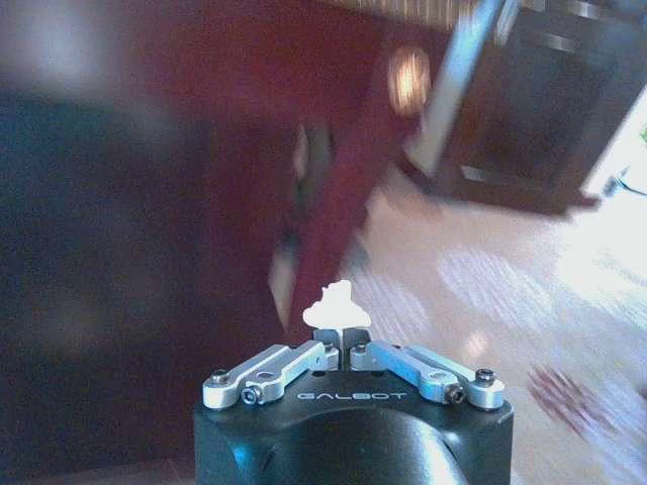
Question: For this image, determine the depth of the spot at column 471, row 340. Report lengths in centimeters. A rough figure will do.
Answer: 116 cm

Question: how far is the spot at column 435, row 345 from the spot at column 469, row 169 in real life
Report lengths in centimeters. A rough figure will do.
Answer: 115 cm

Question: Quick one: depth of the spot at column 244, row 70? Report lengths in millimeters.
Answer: 334 mm

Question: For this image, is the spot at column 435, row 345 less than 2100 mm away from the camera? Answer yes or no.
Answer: yes

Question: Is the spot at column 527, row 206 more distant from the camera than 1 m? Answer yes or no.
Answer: yes

